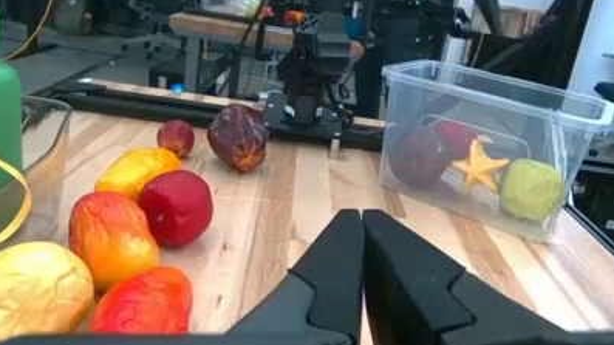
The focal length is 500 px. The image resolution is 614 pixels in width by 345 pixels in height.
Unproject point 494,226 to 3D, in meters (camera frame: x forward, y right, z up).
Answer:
(0.582, 0.219, -0.063)

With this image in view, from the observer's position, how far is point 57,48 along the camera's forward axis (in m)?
4.482

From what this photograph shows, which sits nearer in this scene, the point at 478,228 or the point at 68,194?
the point at 68,194

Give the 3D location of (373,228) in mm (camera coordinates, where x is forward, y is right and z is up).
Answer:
(95, 13, -10)

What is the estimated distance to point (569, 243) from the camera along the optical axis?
22.46 inches

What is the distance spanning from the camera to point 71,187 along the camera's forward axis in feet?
1.735

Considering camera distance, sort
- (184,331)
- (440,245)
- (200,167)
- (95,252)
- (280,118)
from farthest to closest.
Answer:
1. (280,118)
2. (200,167)
3. (440,245)
4. (95,252)
5. (184,331)

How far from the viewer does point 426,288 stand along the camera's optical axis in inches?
2.75

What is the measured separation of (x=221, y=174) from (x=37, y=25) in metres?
4.707

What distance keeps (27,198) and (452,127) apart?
0.426 metres

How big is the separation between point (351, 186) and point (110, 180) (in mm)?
291

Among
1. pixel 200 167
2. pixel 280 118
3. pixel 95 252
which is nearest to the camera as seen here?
pixel 95 252

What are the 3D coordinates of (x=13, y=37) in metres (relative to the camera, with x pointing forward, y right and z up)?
(4.372, -2.574, 1.182)

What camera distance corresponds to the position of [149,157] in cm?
50.9

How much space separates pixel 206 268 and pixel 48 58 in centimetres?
436.6

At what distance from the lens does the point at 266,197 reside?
57.1 cm

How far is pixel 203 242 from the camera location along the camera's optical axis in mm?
465

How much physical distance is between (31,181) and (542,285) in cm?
45.7

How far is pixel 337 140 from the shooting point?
75.0 cm

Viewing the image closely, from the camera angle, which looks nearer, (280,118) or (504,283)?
(504,283)

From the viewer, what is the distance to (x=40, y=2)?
4.432 metres

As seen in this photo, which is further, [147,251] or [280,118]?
[280,118]
